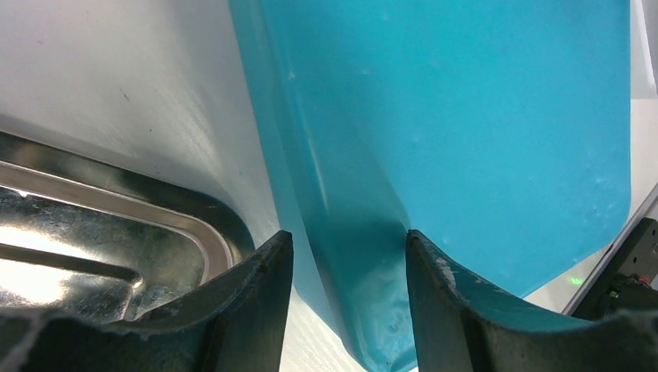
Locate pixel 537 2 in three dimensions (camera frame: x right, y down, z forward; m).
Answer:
(0.085, -0.075, 0.151)

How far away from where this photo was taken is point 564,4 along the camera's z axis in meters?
0.157

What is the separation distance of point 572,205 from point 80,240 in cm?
22.0

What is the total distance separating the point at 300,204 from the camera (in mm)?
134

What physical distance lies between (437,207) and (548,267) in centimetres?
8.0

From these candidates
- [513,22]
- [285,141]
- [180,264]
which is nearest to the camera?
[285,141]

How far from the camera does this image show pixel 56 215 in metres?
0.150

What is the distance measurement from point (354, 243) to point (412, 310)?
31 millimetres

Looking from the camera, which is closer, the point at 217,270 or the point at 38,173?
the point at 38,173

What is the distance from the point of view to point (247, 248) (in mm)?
181

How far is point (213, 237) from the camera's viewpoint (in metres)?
0.175

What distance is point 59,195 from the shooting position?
0.488ft

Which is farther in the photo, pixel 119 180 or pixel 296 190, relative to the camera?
pixel 119 180

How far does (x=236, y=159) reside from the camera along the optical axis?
0.581 ft

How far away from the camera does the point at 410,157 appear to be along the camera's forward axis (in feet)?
0.467

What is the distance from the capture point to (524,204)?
170 mm

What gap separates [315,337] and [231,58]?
150mm

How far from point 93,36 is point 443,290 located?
0.492 ft

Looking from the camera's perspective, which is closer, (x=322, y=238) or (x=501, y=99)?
(x=322, y=238)

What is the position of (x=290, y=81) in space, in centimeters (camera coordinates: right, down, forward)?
(-1.2, -3.2, 12.0)

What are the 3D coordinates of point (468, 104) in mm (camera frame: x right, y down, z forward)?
(55, -32, 149)

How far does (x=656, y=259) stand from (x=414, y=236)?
413 mm

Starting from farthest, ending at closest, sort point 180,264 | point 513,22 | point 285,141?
point 180,264 > point 513,22 > point 285,141
